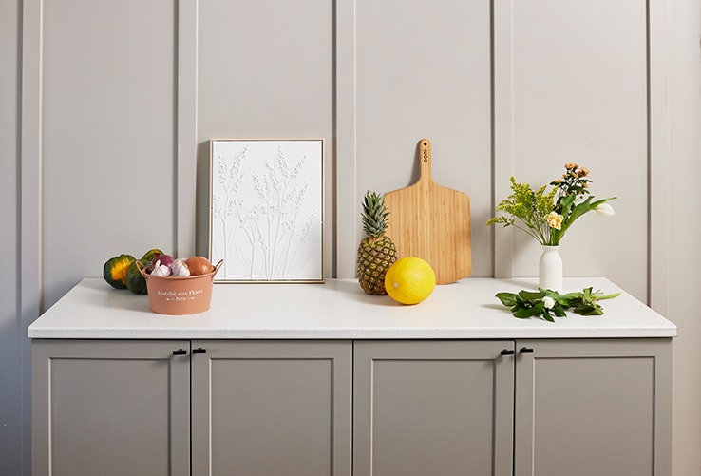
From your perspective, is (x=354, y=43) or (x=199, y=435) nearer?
(x=199, y=435)

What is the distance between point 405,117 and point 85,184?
52.6 inches

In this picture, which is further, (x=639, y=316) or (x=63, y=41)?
(x=63, y=41)

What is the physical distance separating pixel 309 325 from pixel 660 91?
5.65 feet

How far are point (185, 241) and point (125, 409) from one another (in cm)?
78

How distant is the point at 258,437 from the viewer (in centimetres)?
188

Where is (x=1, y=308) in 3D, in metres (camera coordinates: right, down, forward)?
(-1.43, 0.29, 2.47)

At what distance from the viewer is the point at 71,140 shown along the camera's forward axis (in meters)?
2.46

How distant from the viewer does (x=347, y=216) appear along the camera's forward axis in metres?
2.46

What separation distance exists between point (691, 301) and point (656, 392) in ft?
2.58

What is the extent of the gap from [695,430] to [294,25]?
7.65 feet

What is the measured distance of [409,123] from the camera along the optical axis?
2457mm

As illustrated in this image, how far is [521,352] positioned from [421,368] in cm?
31

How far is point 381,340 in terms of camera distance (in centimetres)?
186

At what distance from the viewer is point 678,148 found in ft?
8.06

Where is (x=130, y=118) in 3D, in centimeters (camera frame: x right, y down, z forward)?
(-90, -49, 245)

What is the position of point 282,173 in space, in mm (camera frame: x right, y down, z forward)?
(-276, -262, 2445)

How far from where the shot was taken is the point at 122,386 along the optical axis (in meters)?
1.87

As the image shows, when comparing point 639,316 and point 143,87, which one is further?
point 143,87

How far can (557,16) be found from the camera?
2436 millimetres

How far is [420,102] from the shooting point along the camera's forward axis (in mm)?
2453
